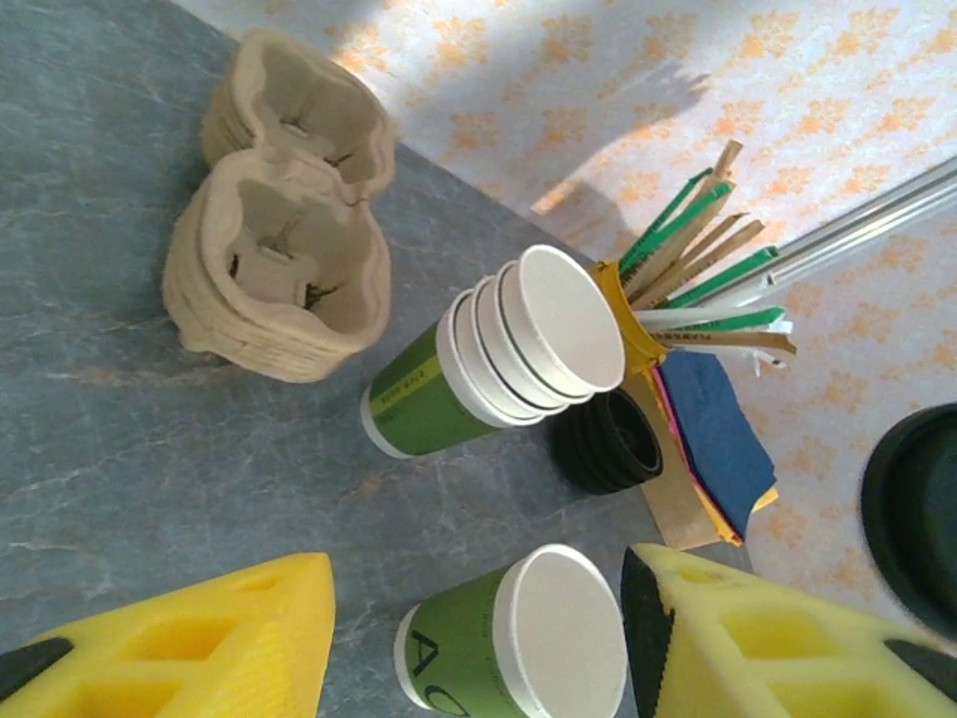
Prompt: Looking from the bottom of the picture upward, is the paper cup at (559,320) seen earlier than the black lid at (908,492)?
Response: no

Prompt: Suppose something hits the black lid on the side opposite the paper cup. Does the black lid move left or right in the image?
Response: left

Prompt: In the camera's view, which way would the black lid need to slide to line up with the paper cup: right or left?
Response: left

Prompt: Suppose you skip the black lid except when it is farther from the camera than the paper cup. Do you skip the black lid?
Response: yes

